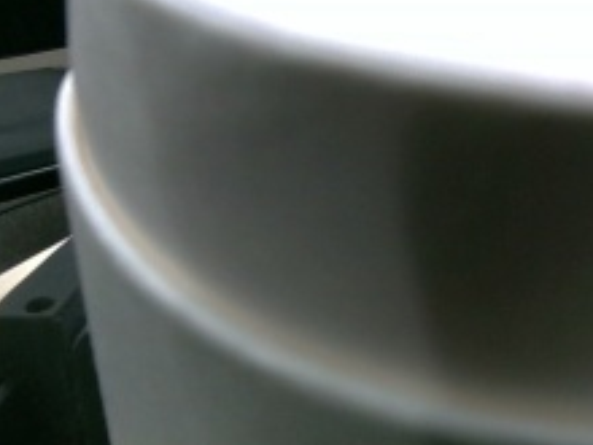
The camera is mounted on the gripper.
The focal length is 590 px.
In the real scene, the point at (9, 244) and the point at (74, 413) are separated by 154.8 centimetres, point to point.
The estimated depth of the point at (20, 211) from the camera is 157.0 centimetres.
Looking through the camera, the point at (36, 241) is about 148.8 centimetres away.
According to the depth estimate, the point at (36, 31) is 89.7 centimetres from the camera.
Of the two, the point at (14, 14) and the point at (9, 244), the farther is the point at (9, 244).
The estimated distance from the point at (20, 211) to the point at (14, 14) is 81.9 centimetres.
